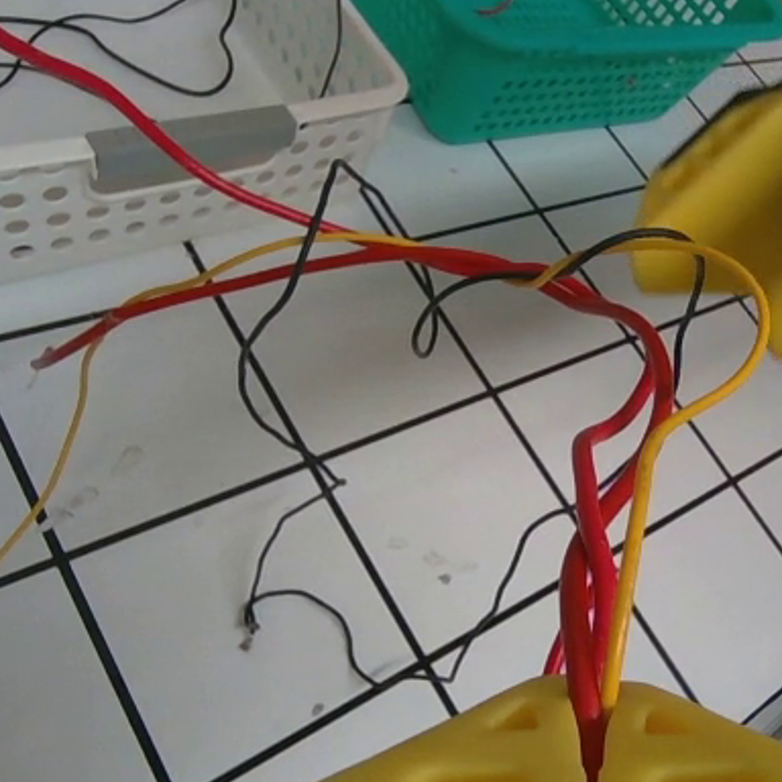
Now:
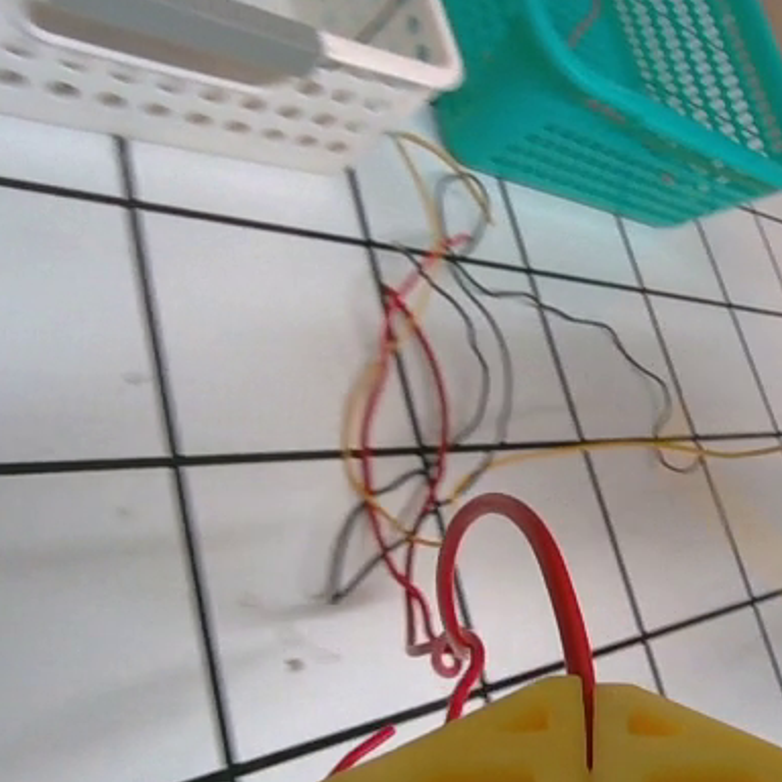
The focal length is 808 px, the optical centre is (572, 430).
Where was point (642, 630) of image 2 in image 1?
[728, 475]
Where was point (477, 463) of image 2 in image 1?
[541, 383]
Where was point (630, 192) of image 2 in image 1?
[607, 104]
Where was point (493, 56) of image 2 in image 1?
[434, 50]
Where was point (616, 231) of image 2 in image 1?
[610, 141]
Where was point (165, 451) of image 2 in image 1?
[301, 457]
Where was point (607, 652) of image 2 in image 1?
[696, 504]
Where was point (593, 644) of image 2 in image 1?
[686, 499]
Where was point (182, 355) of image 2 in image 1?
[287, 385]
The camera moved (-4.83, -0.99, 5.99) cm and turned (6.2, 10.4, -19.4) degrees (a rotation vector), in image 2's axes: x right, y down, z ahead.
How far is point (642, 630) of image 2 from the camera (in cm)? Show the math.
Match in image 1: (728, 475)
Lens distortion: small
Without the rotation = (728, 475) rotated by (-6.2, -10.4, 19.4) degrees = (545, 586)
Parallax in x = 545 − 642 = -97 px
Pixels from centre = 545 − 572 = -27 px
Depth = (focal length × move right − pixels from centre × move ahead) ÷ parallax = (808 × (-4.83) − (-27) × 5.99) ÷ (-97) = (-3902.64 − (-161.73)) ÷ (-97) = -3740.91 ÷ (-97) = 38.6 cm
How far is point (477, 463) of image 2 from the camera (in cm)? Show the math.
Match in image 1: (541, 383)
Lens distortion: small
Without the rotation = (541, 383) rotated by (-6.2, -10.4, 19.4) degrees = (397, 436)
Parallax in x = 397 − 477 = -80 px
Pixels from centre = 397 − 572 = -175 px
Depth = (focal length × move right − pixels from centre × move ahead) ÷ parallax = (808 × (-4.83) − (-175) × 5.99) ÷ (-80) = (-3902.64 − (-1048.25)) ÷ (-80) = -2854.39 ÷ (-80) = 35.7 cm
